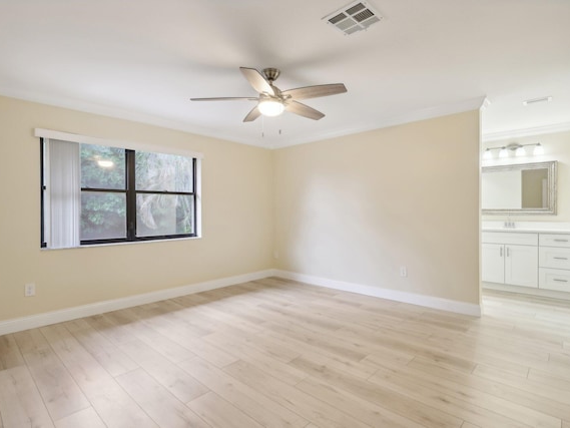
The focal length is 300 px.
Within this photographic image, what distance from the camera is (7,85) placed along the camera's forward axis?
3060mm

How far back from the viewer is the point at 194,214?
185 inches

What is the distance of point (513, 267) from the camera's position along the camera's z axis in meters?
4.20

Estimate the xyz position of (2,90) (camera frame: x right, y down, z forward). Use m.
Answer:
(-2.80, -1.23, 3.09)

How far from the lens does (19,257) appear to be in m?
3.20

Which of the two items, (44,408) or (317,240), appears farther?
(317,240)

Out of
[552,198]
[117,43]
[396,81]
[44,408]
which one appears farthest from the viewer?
[552,198]

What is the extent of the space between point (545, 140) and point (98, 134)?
20.2 feet

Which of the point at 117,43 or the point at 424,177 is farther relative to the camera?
the point at 424,177

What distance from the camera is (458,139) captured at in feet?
11.5

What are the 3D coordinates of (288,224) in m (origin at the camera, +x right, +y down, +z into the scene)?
(0.06, 0.18, 5.43)

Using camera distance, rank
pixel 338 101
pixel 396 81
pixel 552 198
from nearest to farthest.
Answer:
pixel 396 81
pixel 338 101
pixel 552 198

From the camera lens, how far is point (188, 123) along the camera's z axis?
4373 millimetres

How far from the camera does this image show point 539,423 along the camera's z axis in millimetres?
1677

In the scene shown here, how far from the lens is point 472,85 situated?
294 centimetres

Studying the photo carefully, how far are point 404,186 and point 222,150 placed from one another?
9.33ft

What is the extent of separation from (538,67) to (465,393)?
2.73m

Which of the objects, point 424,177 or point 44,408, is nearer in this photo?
point 44,408

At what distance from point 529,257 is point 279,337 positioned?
12.1ft

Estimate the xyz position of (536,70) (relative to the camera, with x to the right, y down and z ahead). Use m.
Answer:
(2.24, -1.27, 2.59)

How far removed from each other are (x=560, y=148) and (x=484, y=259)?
1.91 meters

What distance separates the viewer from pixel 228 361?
2.50 metres

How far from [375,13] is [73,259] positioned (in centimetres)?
383
